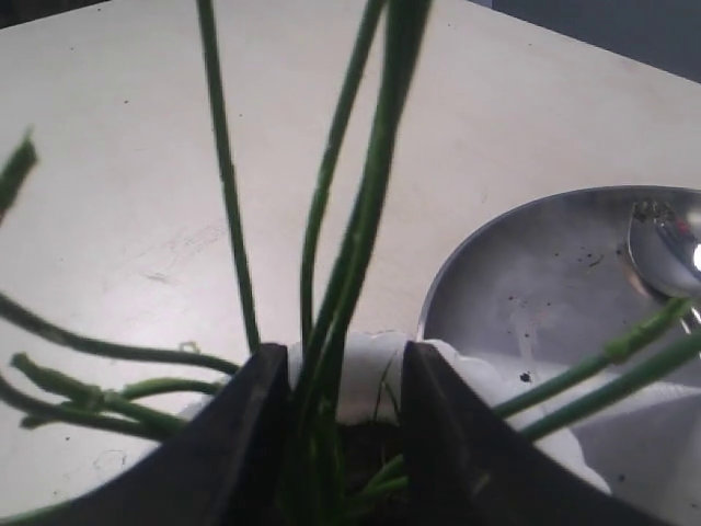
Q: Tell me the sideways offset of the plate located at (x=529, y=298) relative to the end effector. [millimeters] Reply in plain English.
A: Laterally, the plate located at (x=529, y=298) lies away from the gripper tips by 89 millimeters to the right.
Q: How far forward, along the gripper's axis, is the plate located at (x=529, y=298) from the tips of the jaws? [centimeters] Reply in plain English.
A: Looking down the gripper's axis, the fingertips are behind the plate located at (x=529, y=298) by 13.2 centimeters.
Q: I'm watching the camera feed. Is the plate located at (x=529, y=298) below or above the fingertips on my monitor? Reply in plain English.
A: In the picture, the plate located at (x=529, y=298) is above the fingertips.
